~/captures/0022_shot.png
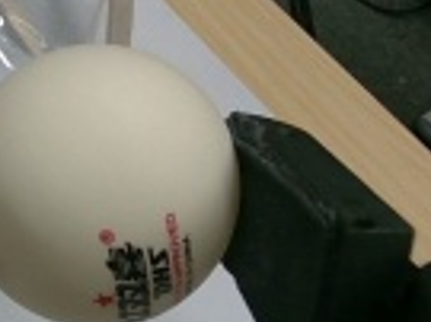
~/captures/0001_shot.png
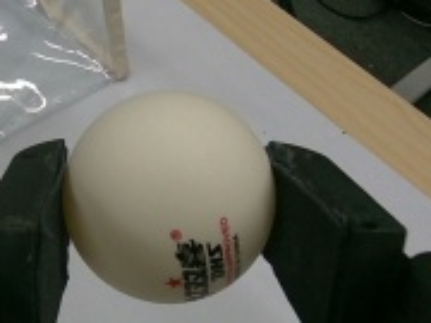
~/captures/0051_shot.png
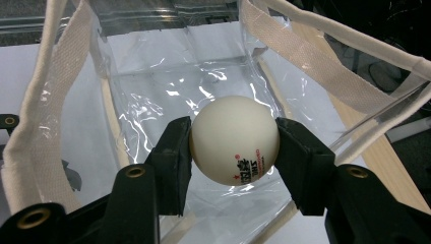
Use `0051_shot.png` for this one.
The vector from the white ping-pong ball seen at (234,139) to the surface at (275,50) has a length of 18.3 centimetres.
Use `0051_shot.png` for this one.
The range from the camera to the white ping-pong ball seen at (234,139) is 8.0 centimetres.
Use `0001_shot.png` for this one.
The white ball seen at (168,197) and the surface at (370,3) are 171.8 centimetres apart.
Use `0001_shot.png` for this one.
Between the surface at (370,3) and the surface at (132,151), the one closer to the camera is the surface at (132,151).
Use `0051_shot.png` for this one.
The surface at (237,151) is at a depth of 7.9 centimetres.
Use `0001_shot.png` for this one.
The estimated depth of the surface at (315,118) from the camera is 38.2 centimetres.
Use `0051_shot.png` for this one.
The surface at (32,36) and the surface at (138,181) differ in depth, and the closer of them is the surface at (138,181).
